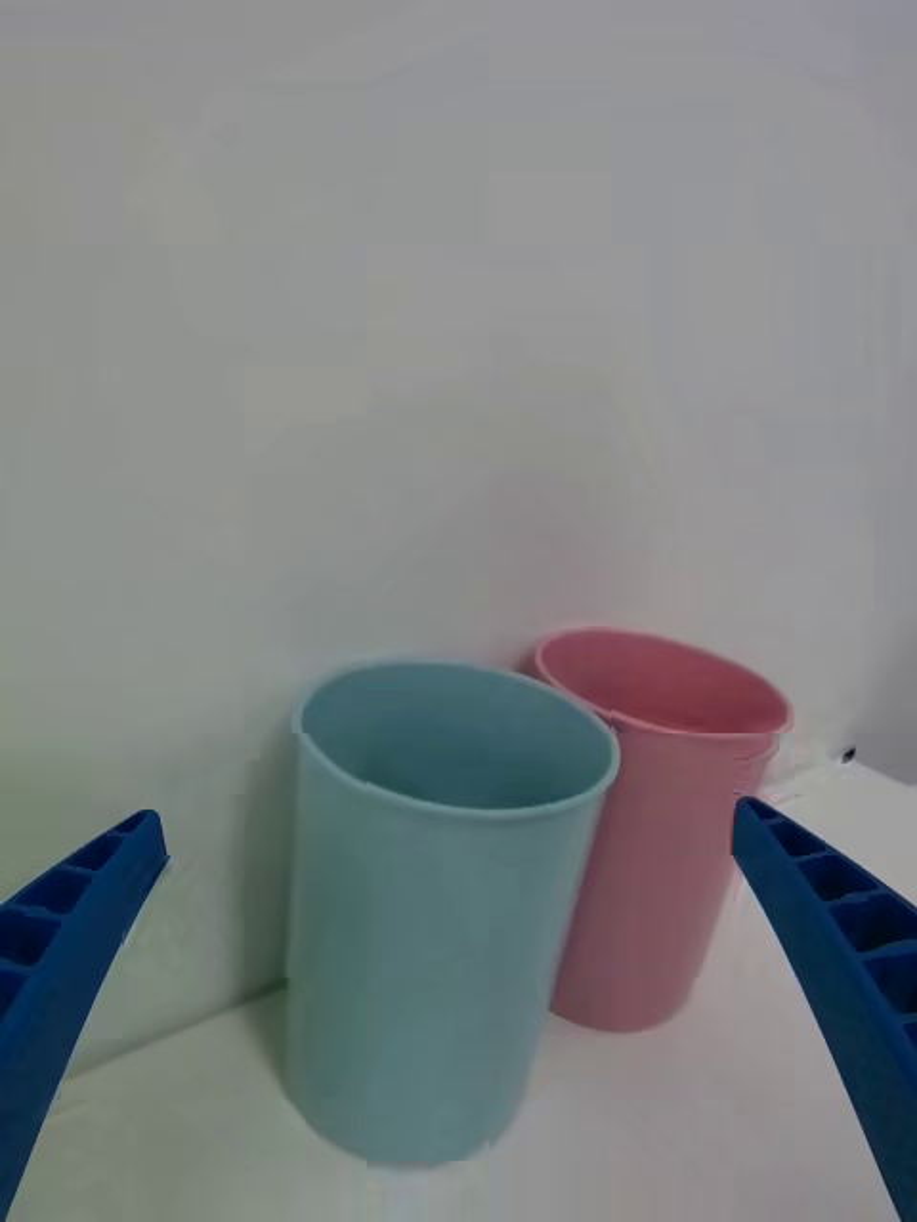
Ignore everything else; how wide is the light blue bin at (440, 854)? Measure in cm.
13.8 cm
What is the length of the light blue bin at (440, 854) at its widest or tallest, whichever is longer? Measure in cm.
26.4 cm
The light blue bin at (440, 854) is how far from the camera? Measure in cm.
32.1 cm
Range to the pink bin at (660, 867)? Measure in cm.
44.6 cm
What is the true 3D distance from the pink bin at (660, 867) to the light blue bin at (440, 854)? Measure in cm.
18.6 cm
